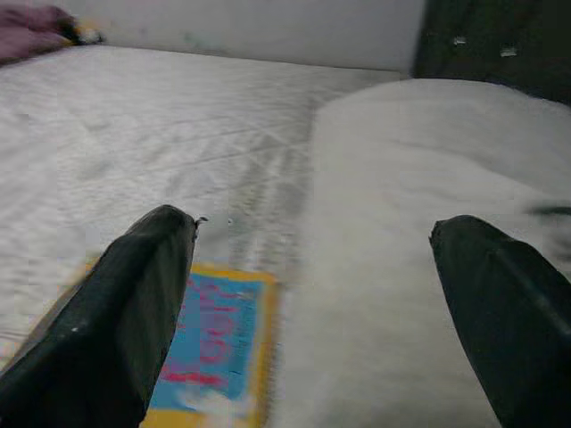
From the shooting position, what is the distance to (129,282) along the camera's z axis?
0.063m

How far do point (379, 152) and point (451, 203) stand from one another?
0.110 m

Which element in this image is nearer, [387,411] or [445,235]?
[445,235]

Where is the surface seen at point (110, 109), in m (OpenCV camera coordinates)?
(-0.390, -0.223, 0.802)

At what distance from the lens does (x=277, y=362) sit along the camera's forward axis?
292 millimetres

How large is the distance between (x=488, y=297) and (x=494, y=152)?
22.6cm

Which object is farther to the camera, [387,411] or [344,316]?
[344,316]

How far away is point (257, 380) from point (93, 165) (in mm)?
450

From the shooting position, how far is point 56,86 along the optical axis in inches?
36.42

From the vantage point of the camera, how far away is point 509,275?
7.0cm

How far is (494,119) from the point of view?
319 mm

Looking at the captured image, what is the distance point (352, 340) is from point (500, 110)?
0.269 metres

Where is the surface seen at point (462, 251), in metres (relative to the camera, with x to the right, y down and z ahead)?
(0.042, 0.010, 0.087)

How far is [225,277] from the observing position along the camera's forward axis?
37.1cm

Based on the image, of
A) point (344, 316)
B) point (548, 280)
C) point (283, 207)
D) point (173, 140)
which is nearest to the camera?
point (548, 280)

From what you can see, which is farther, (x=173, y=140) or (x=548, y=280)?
(x=173, y=140)

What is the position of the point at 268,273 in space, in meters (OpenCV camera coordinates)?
(-0.018, 0.066, 0.382)

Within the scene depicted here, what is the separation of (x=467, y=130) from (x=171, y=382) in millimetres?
311

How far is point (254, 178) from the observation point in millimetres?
563

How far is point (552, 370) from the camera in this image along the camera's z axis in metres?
0.060

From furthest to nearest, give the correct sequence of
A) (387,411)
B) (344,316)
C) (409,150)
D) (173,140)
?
(173,140)
(409,150)
(344,316)
(387,411)

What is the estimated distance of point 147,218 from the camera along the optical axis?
0.285 feet

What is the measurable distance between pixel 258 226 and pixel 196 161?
206mm
